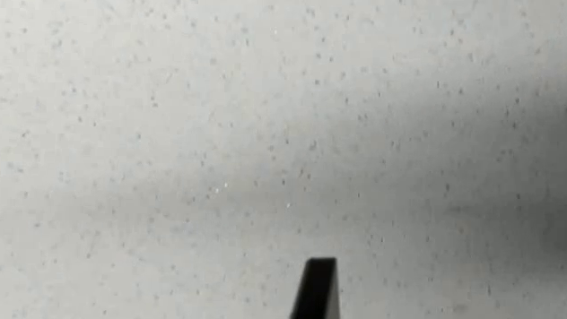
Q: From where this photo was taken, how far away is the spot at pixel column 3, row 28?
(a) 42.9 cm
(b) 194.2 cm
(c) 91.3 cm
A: a
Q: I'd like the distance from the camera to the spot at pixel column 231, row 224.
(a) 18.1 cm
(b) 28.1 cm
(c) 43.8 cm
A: c
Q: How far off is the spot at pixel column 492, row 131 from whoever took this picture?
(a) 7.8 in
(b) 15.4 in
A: b
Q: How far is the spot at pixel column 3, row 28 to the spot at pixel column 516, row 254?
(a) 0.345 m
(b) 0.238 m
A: a
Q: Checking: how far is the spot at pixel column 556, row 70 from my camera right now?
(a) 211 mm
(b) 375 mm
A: b
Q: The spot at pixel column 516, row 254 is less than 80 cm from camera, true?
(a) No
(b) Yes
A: b
